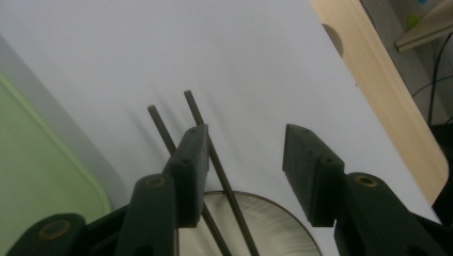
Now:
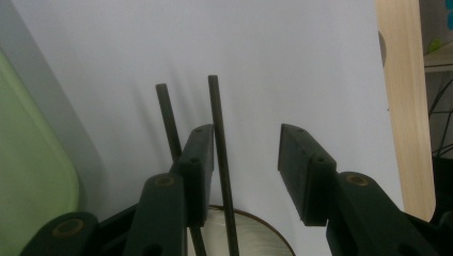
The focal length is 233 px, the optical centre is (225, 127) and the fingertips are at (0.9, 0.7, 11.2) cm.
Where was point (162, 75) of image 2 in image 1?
[151, 100]
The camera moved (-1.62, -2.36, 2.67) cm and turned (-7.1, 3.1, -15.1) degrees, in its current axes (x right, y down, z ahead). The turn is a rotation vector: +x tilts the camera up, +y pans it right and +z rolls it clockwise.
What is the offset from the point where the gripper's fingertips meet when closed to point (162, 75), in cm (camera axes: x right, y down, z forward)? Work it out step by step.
In image 1: (151, 100)
Lens distortion: small
With the camera's turn undone = (151, 100) rotated by (7.1, -3.1, 15.1) degrees = (149, 49)
Disparity in y = 49 - 75 = -26 px
Pixels from centre = 49 - 127 = -78 px
Depth = (focal length · move down - pixels from centre · move ahead) / disparity = (233 · (-2.36) - (-78) · 2.67) / (-26) = (-549.88 - (-208.26)) / (-26) = -341.62 / (-26) = 13.1 cm
Right of the camera = (x - centre x) · depth / focal length = (162 - 225) · 13.1 / 233 = -3.5 cm
Down from the camera = (y - centre y) · depth / focal length = (75 - 127) · 13.1 / 233 = -2.9 cm
From the fingertips = (right, down, depth) - fingertips = (-3.5, -2.9, 13.1) - (0.9, 0.7, 11.2) = (-4.4, -3.6, 1.9) cm
Between the fingers? no
